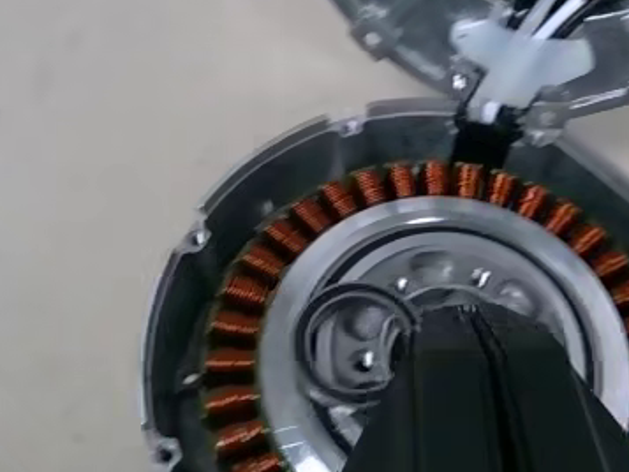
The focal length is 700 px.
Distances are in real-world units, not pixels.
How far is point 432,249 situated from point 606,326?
0.104ft

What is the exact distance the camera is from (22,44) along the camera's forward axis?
17.2 centimetres

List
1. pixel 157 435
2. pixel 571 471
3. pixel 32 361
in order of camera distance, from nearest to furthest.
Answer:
1. pixel 571 471
2. pixel 157 435
3. pixel 32 361

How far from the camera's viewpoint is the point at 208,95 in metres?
0.17

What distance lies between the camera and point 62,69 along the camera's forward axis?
16.8 cm

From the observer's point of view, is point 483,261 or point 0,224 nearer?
point 483,261

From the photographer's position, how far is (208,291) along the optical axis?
11.5 cm

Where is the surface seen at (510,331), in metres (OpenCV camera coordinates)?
(0.023, 0.011, 0.080)

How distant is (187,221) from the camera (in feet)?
0.49

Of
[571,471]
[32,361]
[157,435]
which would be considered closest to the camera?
[571,471]

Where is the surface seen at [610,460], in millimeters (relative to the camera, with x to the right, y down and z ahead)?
(27, 21, 62)

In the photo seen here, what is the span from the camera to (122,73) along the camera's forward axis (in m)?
0.17

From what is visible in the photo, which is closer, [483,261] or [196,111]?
[483,261]

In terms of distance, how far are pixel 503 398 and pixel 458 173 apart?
68 millimetres

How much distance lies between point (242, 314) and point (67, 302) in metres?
0.04

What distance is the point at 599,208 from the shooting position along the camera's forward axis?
0.401 feet

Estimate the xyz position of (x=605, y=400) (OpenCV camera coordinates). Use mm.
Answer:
(45, 26, 104)

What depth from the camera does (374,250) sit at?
0.385 feet

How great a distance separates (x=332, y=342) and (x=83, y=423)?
0.05m

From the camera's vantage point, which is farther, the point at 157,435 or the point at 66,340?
the point at 66,340

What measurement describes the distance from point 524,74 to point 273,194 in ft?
0.16

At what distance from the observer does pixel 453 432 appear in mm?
65
